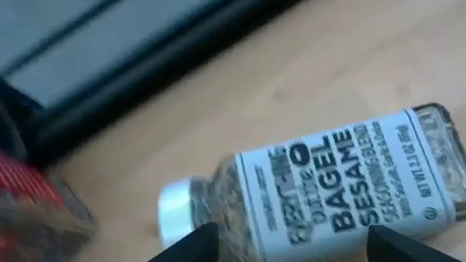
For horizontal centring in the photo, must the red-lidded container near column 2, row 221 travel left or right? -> Right.
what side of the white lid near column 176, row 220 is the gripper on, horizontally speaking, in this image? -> Right.
